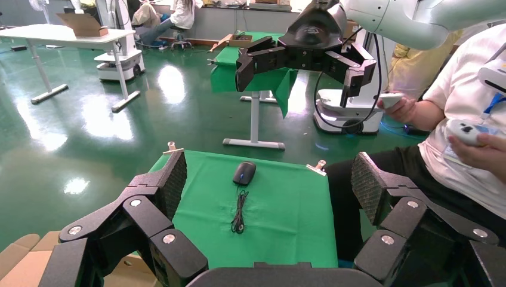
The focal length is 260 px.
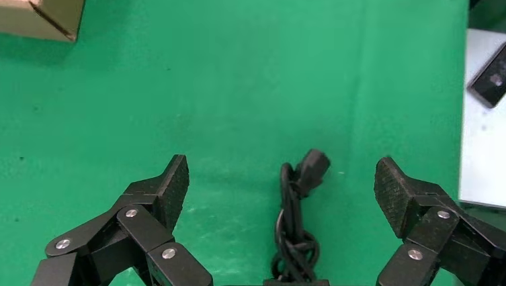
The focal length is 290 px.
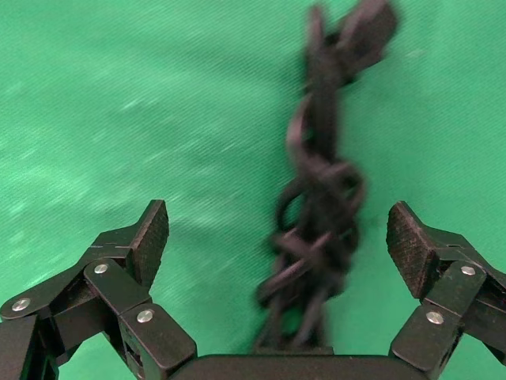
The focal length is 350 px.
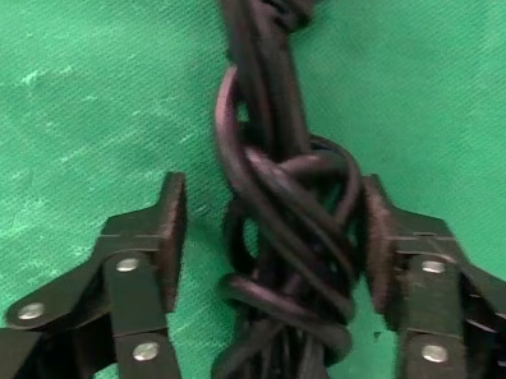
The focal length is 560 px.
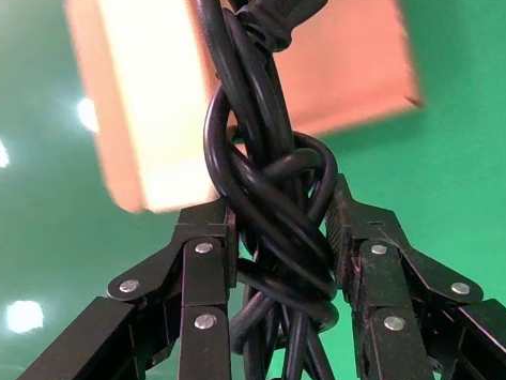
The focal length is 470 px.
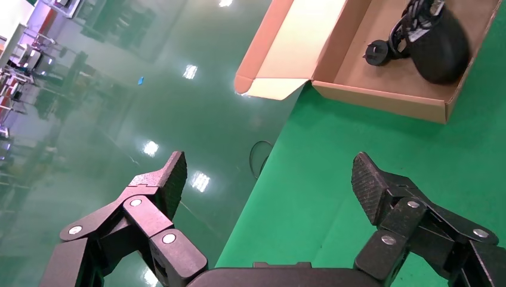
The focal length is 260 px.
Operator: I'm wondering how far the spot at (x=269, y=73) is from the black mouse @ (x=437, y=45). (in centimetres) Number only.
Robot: 29.6
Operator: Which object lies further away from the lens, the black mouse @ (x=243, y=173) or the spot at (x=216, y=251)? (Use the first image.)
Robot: black mouse @ (x=243, y=173)
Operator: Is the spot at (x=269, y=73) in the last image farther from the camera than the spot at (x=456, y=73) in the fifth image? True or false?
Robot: true
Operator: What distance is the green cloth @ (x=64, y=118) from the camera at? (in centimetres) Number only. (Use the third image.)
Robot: 17.3
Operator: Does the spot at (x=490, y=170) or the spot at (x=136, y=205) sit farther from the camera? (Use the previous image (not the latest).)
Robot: spot at (x=136, y=205)
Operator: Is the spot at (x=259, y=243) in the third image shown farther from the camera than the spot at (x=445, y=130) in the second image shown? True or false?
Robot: false
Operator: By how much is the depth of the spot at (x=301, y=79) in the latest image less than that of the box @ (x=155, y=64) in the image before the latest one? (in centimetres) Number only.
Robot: 7.4
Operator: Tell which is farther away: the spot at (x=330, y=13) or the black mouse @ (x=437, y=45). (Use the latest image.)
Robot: spot at (x=330, y=13)
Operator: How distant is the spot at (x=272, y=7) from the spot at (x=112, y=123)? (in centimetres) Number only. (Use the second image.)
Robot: 18.8
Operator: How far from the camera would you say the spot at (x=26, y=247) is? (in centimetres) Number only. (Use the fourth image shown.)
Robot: 17.6
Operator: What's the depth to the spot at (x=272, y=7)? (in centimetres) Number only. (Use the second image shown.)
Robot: 28.7
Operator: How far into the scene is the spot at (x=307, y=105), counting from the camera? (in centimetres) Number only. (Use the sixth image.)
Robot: 45.2
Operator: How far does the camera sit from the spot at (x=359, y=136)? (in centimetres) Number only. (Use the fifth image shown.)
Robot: 43.2
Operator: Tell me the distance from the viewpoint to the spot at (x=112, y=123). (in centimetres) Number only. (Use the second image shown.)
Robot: 27.3
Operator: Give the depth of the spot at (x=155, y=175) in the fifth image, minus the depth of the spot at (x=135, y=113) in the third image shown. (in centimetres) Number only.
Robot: 38.1
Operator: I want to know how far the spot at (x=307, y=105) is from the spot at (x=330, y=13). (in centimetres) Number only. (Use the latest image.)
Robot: 18.3
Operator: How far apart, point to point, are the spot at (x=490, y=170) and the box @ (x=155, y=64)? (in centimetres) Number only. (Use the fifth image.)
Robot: 36.8
